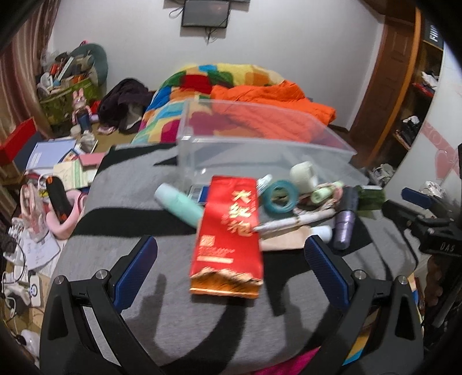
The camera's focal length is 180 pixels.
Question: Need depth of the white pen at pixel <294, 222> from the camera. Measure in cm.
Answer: 18 centimetres

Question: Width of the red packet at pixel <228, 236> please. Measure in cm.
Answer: 6 centimetres

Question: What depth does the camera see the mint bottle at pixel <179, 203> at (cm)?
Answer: 18 centimetres

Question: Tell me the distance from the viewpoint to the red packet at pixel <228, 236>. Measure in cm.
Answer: 15 centimetres

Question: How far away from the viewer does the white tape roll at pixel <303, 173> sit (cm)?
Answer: 20 centimetres

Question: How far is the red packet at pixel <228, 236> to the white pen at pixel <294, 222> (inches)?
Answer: 3 inches

